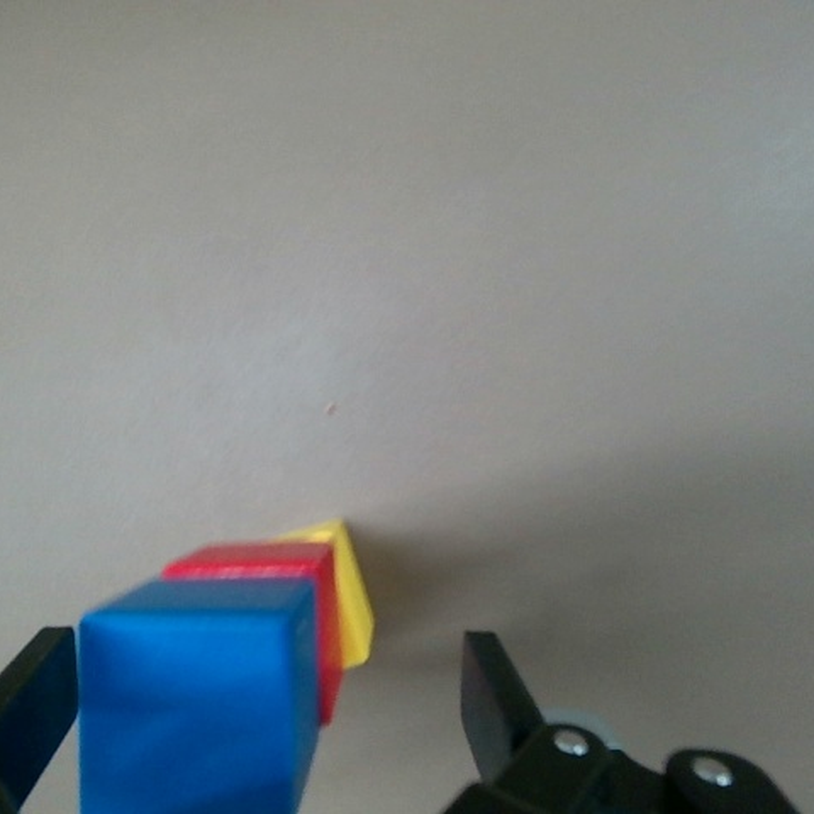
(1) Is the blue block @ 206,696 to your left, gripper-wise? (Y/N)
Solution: Y
